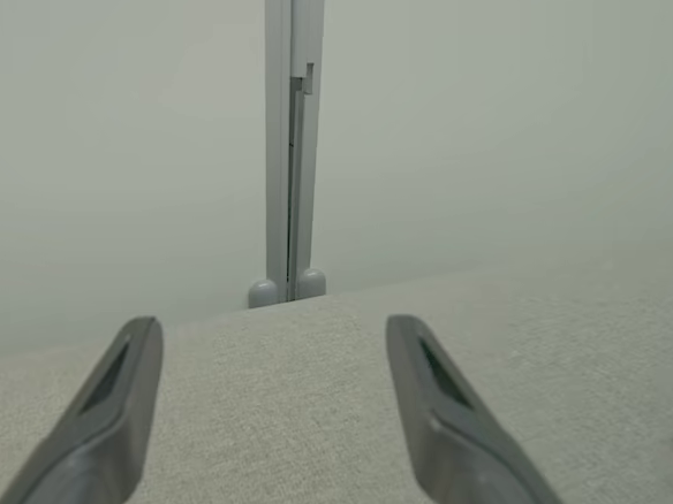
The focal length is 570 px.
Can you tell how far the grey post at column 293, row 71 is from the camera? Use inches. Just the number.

26.2

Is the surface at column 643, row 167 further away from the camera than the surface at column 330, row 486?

yes

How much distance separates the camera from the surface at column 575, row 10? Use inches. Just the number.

31.3

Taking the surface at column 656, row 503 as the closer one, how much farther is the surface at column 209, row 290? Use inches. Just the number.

17.7

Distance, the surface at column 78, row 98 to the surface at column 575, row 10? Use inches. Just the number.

25.3

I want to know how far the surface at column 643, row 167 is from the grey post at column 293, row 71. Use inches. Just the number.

24.5

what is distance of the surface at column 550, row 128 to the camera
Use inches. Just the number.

33.5

